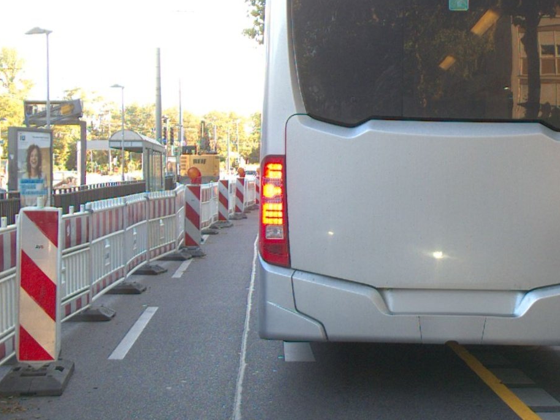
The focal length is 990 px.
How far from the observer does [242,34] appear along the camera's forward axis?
43.5 m

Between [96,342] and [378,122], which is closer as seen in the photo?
[378,122]

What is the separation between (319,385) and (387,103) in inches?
67.3

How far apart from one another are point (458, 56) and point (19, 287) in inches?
134

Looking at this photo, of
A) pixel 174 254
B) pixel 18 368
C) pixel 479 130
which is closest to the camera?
pixel 479 130

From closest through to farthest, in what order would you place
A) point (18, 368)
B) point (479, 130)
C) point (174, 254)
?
point (479, 130) < point (18, 368) < point (174, 254)

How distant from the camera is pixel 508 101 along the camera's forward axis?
6155 millimetres

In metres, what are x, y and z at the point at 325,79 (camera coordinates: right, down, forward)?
(0.29, -0.79, 6.27)

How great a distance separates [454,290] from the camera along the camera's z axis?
6233mm

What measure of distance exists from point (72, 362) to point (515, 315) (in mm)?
3293

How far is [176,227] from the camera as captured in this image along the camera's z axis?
16.6m

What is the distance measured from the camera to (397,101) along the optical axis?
6148mm

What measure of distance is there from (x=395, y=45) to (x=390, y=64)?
4.7 inches

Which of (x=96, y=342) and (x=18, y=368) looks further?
(x=96, y=342)

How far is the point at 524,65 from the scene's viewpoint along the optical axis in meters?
6.15

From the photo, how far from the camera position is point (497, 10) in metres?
6.13

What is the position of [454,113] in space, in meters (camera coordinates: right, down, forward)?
(1.10, -0.58, 6.18)

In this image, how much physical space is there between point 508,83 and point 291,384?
2.26 m

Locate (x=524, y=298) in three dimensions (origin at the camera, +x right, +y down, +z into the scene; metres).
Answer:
(1.56, 0.54, 6.23)

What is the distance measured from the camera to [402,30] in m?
6.16

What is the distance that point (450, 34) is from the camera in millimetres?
6163

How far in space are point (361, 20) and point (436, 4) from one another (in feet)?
1.58
